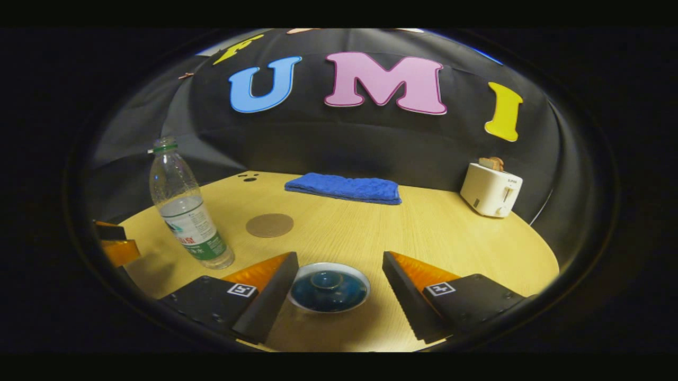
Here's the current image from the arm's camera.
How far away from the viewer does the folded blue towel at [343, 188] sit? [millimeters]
The camera is 482mm from the folded blue towel at [343, 188].
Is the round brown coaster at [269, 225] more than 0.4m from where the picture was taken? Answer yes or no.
no
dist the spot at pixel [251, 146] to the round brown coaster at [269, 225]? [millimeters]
Roughly 500mm in a straight line.
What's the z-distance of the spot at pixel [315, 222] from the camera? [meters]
Roughly 0.323m.
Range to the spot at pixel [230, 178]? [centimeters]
It's roughly 59.3cm from the lens.
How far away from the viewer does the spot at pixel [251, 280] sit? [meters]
It's roughly 0.084m from the lens.
